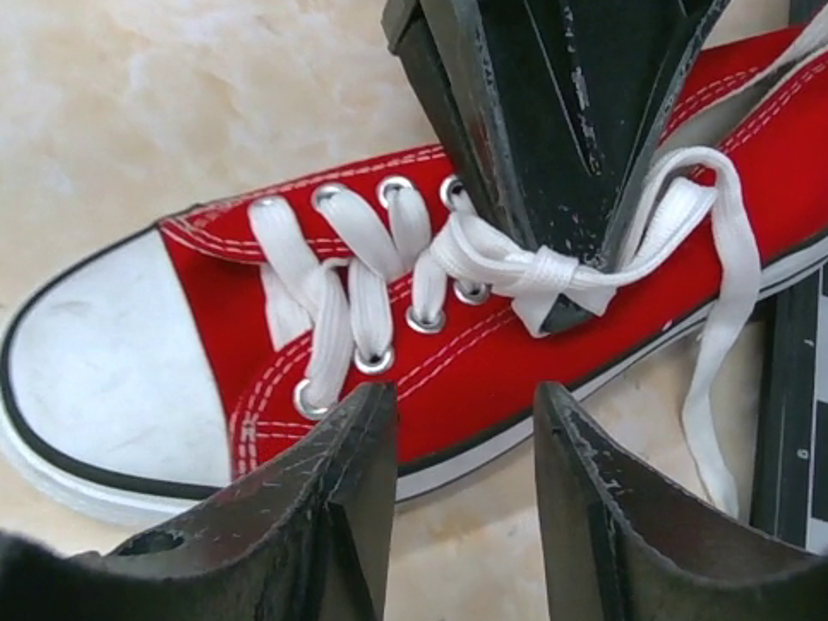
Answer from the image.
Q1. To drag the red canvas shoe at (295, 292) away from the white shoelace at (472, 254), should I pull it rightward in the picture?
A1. no

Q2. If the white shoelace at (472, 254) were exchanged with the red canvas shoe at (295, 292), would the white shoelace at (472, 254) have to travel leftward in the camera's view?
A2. yes

